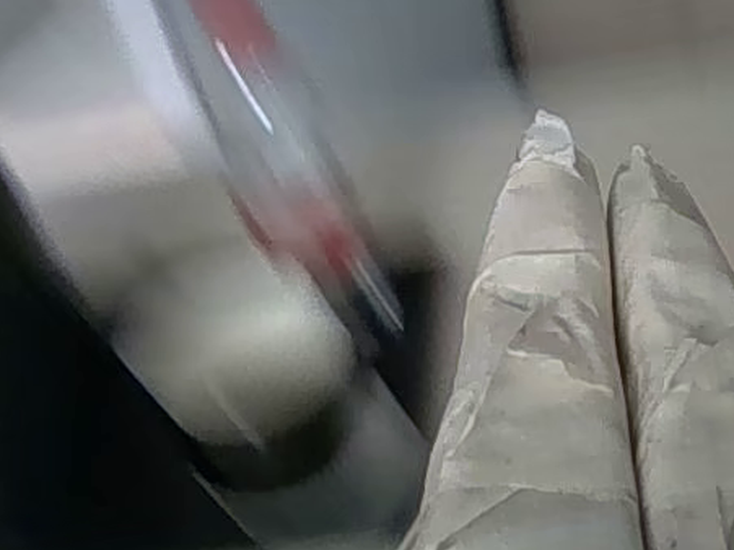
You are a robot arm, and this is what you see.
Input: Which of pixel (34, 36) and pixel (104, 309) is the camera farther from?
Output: pixel (34, 36)
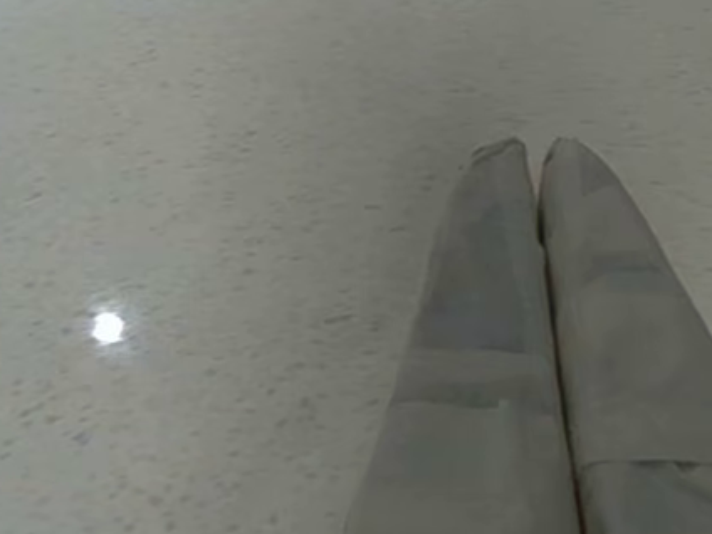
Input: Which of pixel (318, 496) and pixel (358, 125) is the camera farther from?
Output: pixel (358, 125)
